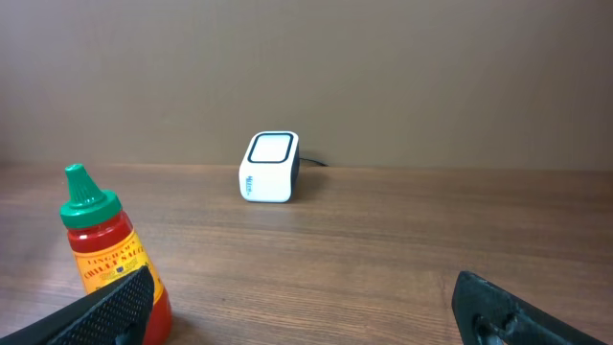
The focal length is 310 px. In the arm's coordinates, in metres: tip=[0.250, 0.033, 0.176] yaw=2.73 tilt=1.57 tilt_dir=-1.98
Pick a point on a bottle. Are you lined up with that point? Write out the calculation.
Bottle: at (107, 247)
Spot straight below the gripper: below the picture
Gap right in the picture ≈ -0.158 m
Gap up in the picture ≈ 0.119 m
Picture right, in the arm's axes = (cos(yaw), sin(yaw)) = (cos(2.73), sin(2.73)) = (-0.916, 0.400)
Picture up, in the arm's axes = (-sin(yaw), cos(yaw)) = (-0.400, -0.916)
Move = gap right × picture right + gap up × picture up = -0.158 × (-0.916, 0.400) + 0.119 × (-0.400, -0.916) = (0.097, -0.172) m
Goal = tip + move = (0.250, 0.033) + (0.097, -0.172) = (0.347, -0.139) m
Distance to move = √(0.097² + (-0.172)²) = 0.197 m
Lined up (within 0.02 m)? 0.197 ≥ 0.02, so no
